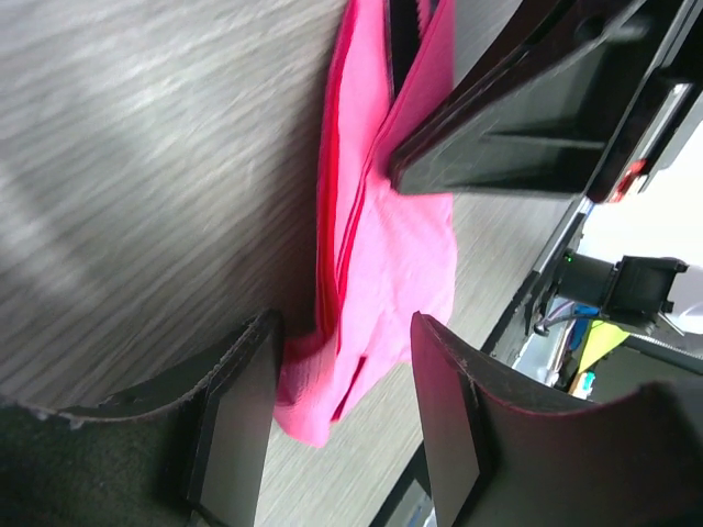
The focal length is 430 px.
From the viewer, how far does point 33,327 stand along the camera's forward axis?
3.63 inches

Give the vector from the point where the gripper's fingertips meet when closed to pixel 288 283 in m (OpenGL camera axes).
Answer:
(-0.020, 0.012, -0.006)

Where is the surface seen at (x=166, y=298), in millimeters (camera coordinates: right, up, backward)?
(-51, -9, -117)

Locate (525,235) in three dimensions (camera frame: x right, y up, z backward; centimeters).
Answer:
(16.5, 2.9, -41.1)

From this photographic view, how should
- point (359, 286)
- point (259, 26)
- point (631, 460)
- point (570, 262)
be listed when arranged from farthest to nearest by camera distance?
1. point (570, 262)
2. point (359, 286)
3. point (259, 26)
4. point (631, 460)

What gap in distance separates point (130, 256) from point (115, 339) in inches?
0.87

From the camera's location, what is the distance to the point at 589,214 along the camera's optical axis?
674mm

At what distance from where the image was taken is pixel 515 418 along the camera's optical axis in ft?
0.188

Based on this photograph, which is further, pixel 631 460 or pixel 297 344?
pixel 297 344

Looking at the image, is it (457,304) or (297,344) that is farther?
(457,304)

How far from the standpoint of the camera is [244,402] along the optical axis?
102mm

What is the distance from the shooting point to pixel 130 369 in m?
0.115

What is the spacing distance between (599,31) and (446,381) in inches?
4.75

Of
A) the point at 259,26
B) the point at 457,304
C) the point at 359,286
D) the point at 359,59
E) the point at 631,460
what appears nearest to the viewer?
the point at 631,460

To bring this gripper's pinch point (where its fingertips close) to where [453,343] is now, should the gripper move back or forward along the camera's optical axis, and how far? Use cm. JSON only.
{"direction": "back", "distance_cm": 4.0}

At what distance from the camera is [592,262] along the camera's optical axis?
537 mm

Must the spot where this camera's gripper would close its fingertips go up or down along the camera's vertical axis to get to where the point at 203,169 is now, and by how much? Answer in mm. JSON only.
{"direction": "up", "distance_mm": 44}

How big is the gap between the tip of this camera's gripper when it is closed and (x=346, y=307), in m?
0.033

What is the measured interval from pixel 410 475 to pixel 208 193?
32.6cm

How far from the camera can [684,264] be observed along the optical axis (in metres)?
0.467

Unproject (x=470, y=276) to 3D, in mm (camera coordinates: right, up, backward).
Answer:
(87, -8, -318)

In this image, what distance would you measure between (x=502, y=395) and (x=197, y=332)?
91 millimetres

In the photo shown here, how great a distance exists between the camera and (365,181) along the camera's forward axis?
16.8 cm

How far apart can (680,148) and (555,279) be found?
41.5 centimetres

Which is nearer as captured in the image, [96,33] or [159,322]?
[96,33]

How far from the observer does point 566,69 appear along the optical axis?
147mm

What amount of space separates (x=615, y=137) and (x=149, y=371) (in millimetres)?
177
